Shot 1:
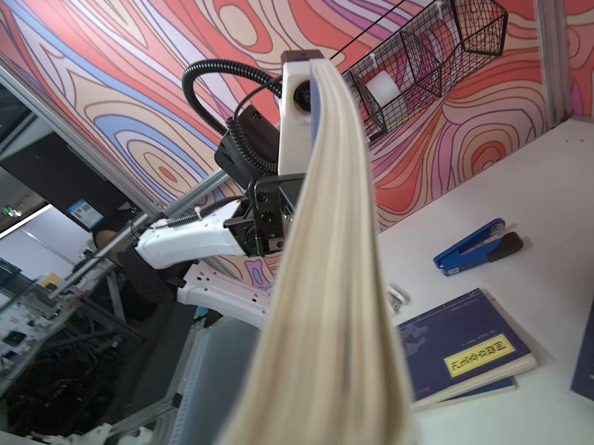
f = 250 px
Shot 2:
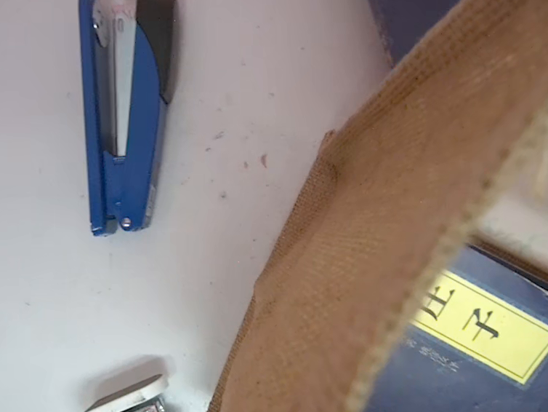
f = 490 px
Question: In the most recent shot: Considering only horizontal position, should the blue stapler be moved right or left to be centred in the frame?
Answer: Right.

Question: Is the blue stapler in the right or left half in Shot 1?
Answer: Right.

